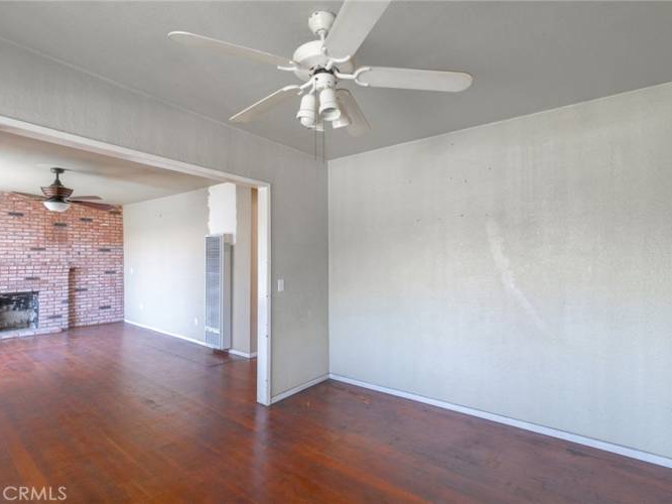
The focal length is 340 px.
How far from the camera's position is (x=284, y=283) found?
369cm

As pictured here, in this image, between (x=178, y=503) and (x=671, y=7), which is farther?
(x=178, y=503)

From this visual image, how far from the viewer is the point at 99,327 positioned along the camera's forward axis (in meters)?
7.16

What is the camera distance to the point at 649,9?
170 cm

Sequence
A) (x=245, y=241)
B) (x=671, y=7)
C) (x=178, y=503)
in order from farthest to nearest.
(x=245, y=241)
(x=178, y=503)
(x=671, y=7)

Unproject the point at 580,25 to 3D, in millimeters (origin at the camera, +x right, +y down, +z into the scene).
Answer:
(1283, -1188, 1817)

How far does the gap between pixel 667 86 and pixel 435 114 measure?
156cm

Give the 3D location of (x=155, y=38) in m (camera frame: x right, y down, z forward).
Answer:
(-1.00, -1.18, 1.88)

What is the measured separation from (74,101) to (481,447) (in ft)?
12.4

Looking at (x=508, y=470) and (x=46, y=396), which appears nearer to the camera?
(x=508, y=470)

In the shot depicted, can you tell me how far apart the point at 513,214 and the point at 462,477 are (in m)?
2.10

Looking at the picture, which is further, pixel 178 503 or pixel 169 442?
pixel 169 442

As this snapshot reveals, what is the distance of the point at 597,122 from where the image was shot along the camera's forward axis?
2.68 meters

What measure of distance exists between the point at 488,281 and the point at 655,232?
1185 millimetres

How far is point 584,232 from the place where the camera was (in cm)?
272

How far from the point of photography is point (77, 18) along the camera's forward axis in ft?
5.66

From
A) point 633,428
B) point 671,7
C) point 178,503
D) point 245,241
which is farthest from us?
point 245,241

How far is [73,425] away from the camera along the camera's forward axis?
2.98 meters

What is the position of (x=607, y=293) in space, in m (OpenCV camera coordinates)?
(2.06, 0.32, 2.64)

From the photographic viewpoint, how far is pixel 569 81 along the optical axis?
240 cm

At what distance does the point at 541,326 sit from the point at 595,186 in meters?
1.18

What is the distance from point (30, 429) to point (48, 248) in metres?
5.17

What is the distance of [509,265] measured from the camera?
9.96 ft
